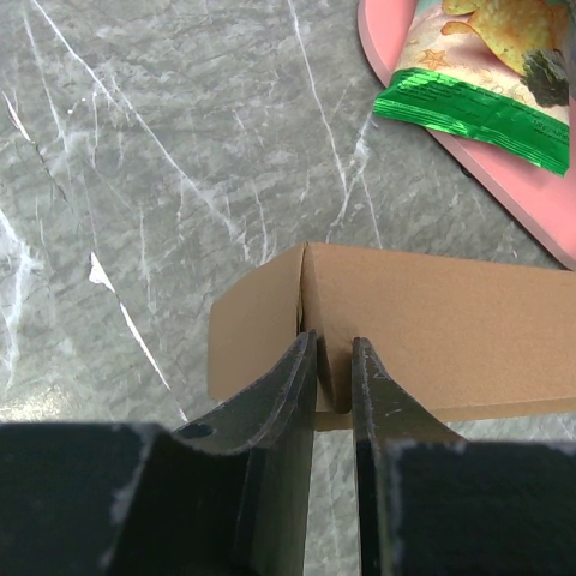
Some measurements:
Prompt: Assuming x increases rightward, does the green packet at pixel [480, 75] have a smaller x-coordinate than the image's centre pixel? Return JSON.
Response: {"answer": "no"}

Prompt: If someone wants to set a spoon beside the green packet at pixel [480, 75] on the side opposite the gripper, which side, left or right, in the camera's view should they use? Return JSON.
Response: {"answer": "right"}

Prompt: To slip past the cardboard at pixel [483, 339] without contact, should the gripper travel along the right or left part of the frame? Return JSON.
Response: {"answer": "left"}

